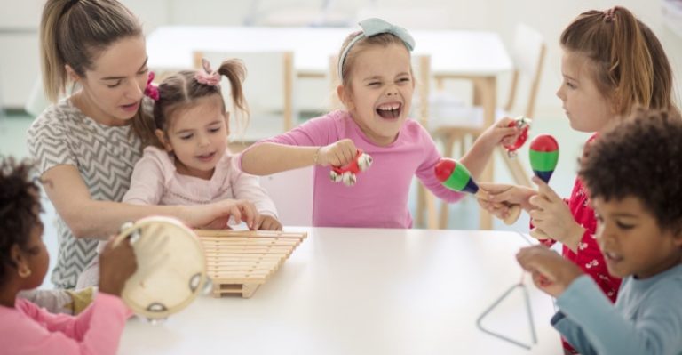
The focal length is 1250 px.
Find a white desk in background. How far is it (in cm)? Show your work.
Location: (328, 42)
Endpoints: (149, 34), (511, 68)
Apparent span = sqrt((511 - 149)**2 + (68 - 34)**2) = 364 px
Actual span ~ 120.5 cm
Depth = focal length * actual span / apparent span = 1250 * 120.5 / 364 = 413.8 cm
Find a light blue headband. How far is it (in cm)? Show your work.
Location: (374, 31)
Endpoints: (338, 58), (402, 28)
Apparent span = sqrt((402 - 338)**2 + (58 - 28)**2) = 71 px
Actual span ~ 13.7 cm
Depth = focal length * actual span / apparent span = 1250 * 13.7 / 71 = 241.2 cm
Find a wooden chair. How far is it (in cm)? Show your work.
Location: (474, 127)
Endpoints: (439, 225), (542, 35)
Apparent span = sqrt((542 - 439)**2 + (225 - 35)**2) = 216 px
Actual span ~ 70.0 cm
Depth = focal length * actual span / apparent span = 1250 * 70.0 / 216 = 405.1 cm
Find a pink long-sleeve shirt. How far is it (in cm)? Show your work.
Location: (373, 181)
Endpoints: (247, 149), (462, 194)
Apparent span = sqrt((462 - 247)**2 + (194 - 149)**2) = 220 px
Actual span ~ 43.6 cm
Depth = focal length * actual span / apparent span = 1250 * 43.6 / 220 = 247.7 cm
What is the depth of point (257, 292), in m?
2.053
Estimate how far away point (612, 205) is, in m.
1.770
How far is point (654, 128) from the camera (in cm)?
178.6
